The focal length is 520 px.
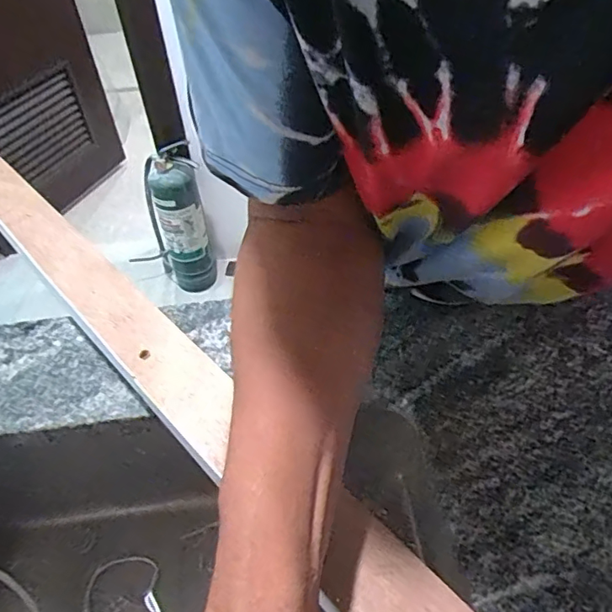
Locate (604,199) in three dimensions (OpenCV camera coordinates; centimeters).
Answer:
(12.8, -4.6, 22.5)

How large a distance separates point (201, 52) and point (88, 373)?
0.776ft

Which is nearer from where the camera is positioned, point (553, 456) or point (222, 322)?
point (553, 456)

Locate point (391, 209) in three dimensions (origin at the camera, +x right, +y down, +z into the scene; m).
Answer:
(0.048, -0.054, 0.292)

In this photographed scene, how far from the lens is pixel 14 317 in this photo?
1625mm

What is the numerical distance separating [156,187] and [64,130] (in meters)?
0.716

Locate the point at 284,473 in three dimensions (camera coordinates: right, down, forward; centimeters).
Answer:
(-0.9, 7.3, 23.0)

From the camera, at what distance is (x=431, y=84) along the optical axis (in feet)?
0.705

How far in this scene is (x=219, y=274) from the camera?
1786 mm

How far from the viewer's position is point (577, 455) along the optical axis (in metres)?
0.322

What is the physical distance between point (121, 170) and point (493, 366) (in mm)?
2159

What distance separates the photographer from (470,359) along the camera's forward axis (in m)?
0.372

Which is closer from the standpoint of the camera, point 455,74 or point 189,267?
point 455,74

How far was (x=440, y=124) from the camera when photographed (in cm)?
22.3

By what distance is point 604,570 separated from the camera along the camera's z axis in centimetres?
27.9

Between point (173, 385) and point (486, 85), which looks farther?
point (173, 385)

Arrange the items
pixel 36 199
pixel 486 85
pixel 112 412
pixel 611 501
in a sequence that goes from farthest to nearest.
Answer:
pixel 36 199
pixel 112 412
pixel 611 501
pixel 486 85

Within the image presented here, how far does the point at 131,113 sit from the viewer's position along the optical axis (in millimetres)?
2518

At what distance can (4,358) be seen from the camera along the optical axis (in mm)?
387

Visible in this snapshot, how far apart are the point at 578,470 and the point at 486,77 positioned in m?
0.236

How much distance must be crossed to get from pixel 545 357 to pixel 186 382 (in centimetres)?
24.9

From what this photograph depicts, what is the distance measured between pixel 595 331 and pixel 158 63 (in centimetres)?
130.6

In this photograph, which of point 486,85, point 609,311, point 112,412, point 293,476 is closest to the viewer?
point 486,85
